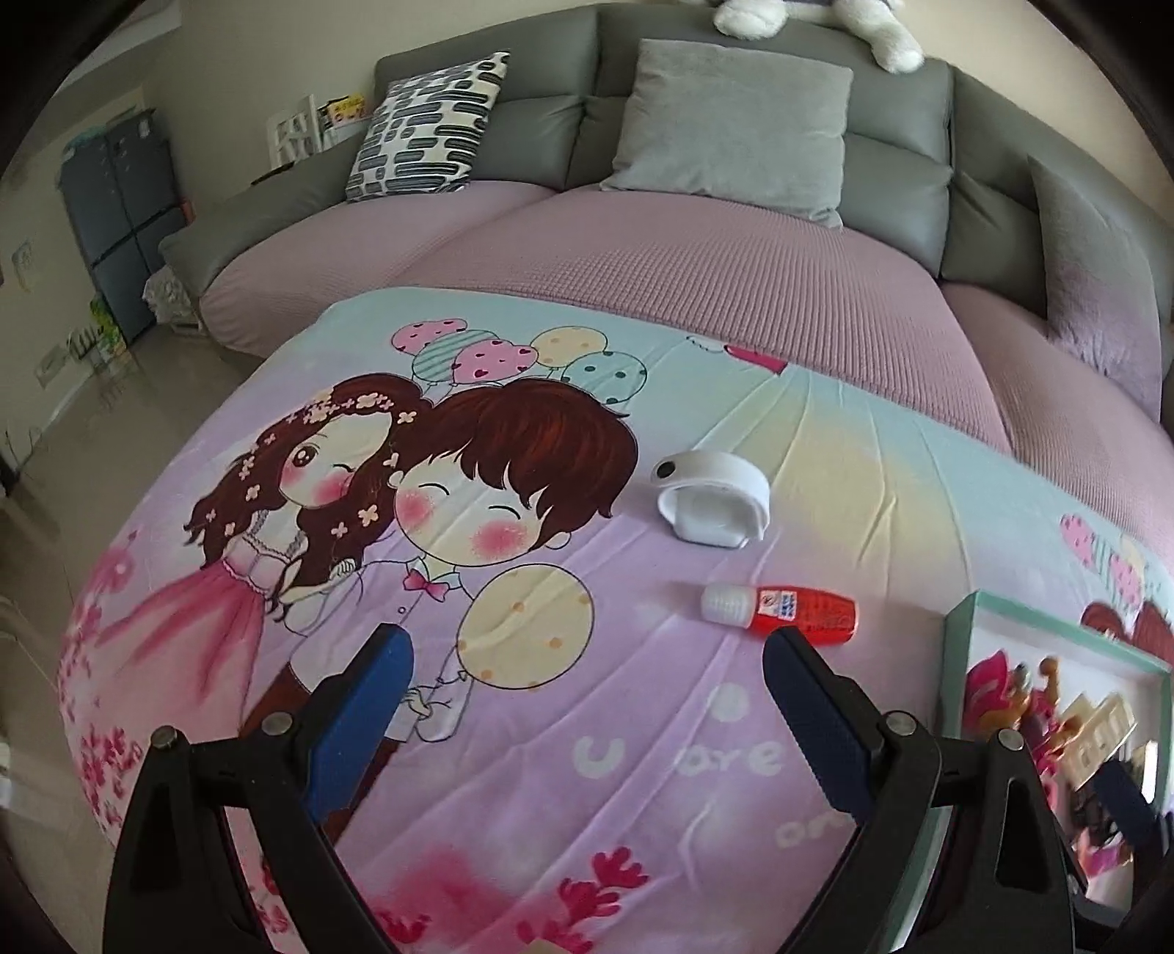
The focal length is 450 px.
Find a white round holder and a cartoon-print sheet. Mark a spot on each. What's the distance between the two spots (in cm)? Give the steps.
White round holder: at (711, 511), depth ≈ 22.4 cm
Cartoon-print sheet: at (588, 773), depth ≈ 16.4 cm
Offset across the image ≈ 12.5 cm
Depth offset = 22.4 - 16.4 = 6.0 cm
Distance = sqrt(offset across the image^2 + depth offset^2) = sqrt(12.5^2 + 6.0^2) = 13.9 cm
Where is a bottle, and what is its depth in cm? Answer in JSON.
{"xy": [825, 617], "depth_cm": 18.0}
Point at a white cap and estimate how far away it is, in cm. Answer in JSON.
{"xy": [727, 604], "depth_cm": 19.3}
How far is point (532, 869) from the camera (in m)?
0.138
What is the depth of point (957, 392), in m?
0.321
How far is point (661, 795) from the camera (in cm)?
15.7
